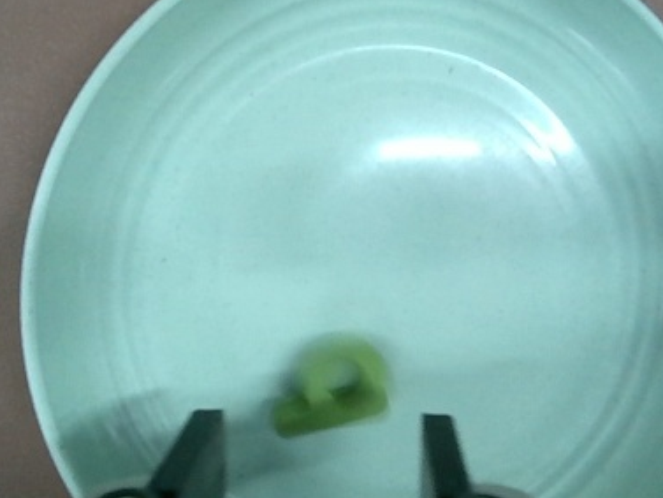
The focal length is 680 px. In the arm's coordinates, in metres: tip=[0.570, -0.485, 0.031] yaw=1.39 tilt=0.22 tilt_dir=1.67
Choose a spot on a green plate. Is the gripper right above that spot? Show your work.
Green plate: at (407, 132)
Spot straight below the gripper: (309, 439)
Error right in the image ≈ 0.030 m
Error up in the image ≈ 0.084 m
Image right, in the arm's axes = (cos(yaw), sin(yaw)) = (cos(1.39), sin(1.39)) = (0.180, 0.984)
Image up, in the arm's axes = (-sin(yaw), cos(yaw)) = (-0.984, 0.180)
Move = error right * image right + error up * image up = 0.030 * (0.180, 0.984) + 0.084 * (-0.984, 0.180) = (-0.077, 0.045) m
New position = tip + move = (0.570, -0.485) + (-0.077, 0.045) = (0.493, -0.440) m
Length of the move = sqrt((-0.077)^2 + 0.045^2) = 0.089 m
Lined up (within 0.02 m)? 0.089 >= 0.02, so no
